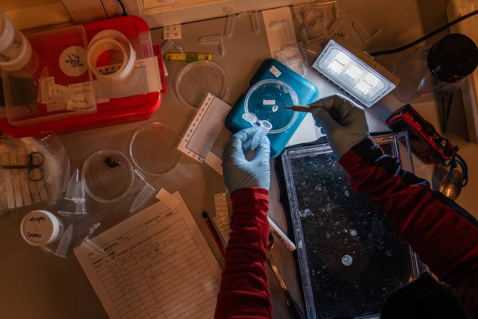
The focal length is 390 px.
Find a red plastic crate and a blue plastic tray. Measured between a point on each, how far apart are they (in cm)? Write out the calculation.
Red plastic crate: pixel (109, 108), depth ≈ 60.7 cm
Blue plastic tray: pixel (292, 82), depth ≈ 66.5 cm
Offset in the image plane ≈ 30.2 cm
Depth offset = 66.5 - 60.7 = 5.8 cm
Straight-line distance = √(offset in the image plane² + depth offset²) = √(30.2² + 5.8²) = 30.8 cm
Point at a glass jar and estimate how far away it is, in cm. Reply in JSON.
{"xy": [436, 68], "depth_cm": 58.3}
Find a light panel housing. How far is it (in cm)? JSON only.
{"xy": [355, 72], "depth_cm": 65.3}
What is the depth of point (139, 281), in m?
0.65
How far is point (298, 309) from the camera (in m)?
0.64
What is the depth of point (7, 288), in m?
0.64
